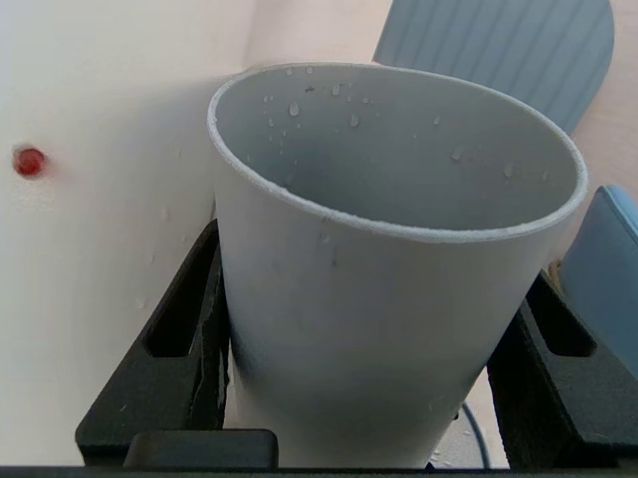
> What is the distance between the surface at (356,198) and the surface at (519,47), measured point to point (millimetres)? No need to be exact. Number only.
989
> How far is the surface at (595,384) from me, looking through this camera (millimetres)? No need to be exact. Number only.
77
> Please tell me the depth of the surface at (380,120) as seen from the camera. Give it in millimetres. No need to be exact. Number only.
122
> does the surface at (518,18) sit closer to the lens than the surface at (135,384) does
no
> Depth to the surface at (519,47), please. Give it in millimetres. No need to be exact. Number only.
937
